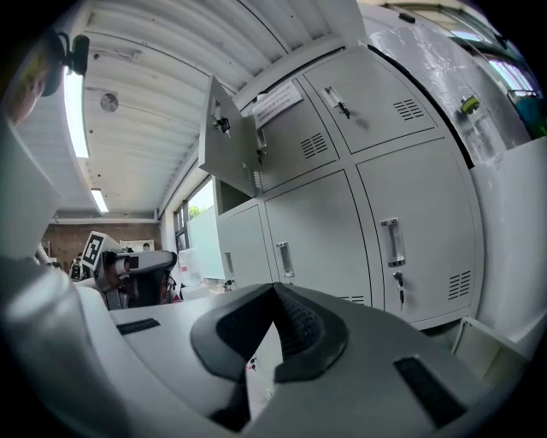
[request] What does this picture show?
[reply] It shows a fisheye view from a gripper facing a set of grey metal lockers in a room with a white ribbed ceiling.
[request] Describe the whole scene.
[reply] A wide-angle view looks past a grey and black gripper toward a bank of light grey metal lockers with handles, vents and keys in some locks. One upper door hangs open. The room has a ribbed white ceiling with strip lights, a window to the left of the lockers, and dark equipment in the background.
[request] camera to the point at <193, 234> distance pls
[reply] Measured from the camera, the point at <193, 234> is 256.7 centimeters away.
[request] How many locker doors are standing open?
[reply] One door.
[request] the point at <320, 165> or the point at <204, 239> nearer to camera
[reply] Looking at the point at <320, 165> and the point at <204, 239>, the camera sits closer to the point at <320, 165>.
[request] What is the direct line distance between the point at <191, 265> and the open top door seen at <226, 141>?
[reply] The estimated distance from the open top door seen at <226, 141> to the point at <191, 265> is 154.4 centimeters.
